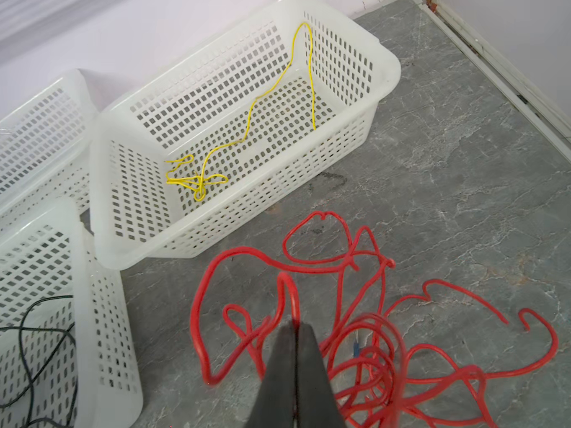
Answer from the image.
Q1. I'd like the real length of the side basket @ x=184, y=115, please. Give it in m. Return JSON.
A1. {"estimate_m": 0.351}

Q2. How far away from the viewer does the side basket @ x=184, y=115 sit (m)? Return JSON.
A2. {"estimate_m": 0.447}

